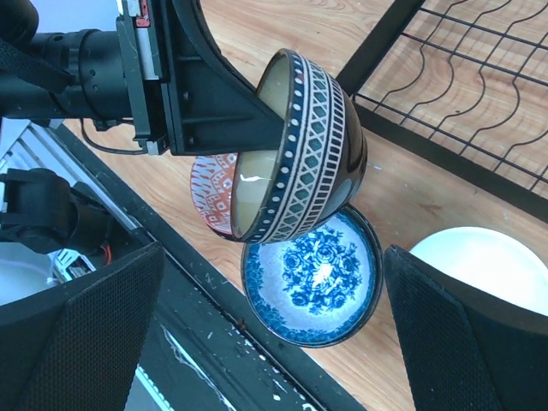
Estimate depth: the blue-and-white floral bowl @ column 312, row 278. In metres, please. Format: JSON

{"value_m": 0.354}

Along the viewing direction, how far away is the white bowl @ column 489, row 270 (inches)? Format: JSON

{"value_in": 11.6}

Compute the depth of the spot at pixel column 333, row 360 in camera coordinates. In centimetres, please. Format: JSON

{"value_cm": 37.8}

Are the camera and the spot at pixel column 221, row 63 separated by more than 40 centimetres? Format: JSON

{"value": false}

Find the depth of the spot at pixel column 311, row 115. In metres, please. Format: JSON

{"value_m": 0.166}

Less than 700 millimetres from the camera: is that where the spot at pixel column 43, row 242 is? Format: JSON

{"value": true}

